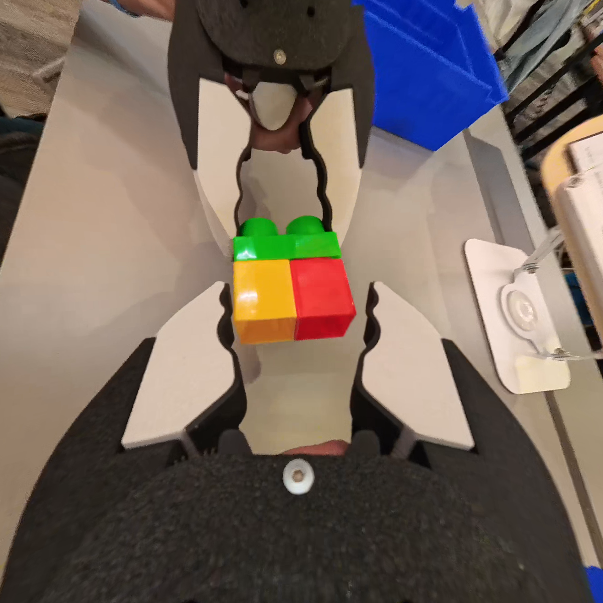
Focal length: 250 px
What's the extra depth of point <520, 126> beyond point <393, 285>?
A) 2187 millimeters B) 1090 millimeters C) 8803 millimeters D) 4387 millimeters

A)

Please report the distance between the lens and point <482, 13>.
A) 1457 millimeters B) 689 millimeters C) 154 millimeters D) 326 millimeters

B)

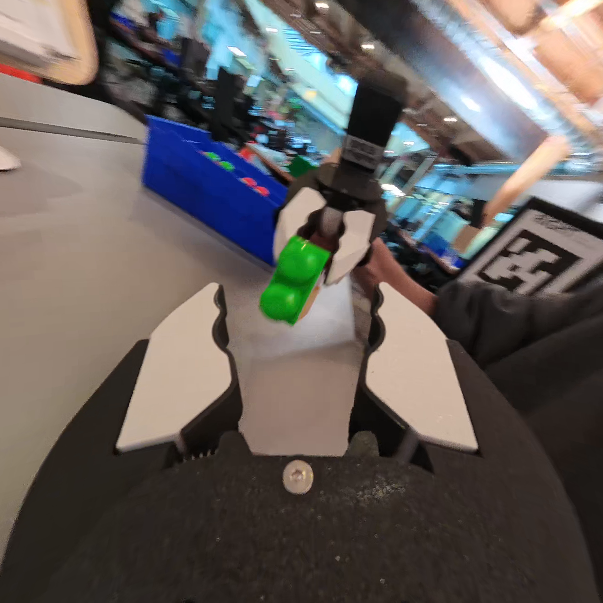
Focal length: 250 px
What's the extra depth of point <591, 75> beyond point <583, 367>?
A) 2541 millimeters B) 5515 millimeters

A)

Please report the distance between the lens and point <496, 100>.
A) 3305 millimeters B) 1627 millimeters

A)

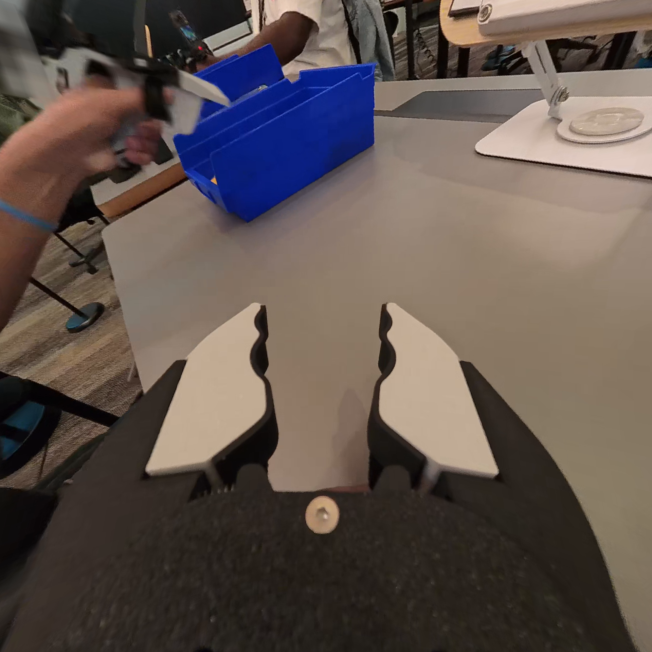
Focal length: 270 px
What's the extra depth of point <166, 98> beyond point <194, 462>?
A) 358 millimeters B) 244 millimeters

B)

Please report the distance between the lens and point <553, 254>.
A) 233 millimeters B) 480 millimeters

A)

